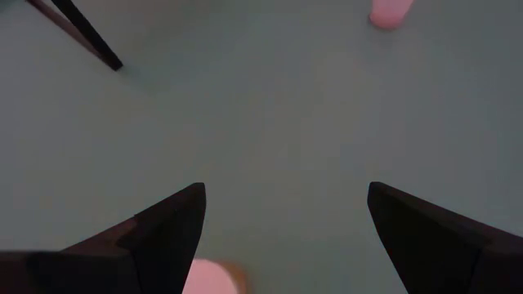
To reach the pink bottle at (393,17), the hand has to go right.
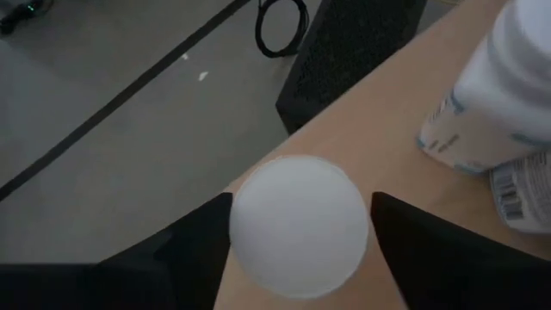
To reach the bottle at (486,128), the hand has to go right.
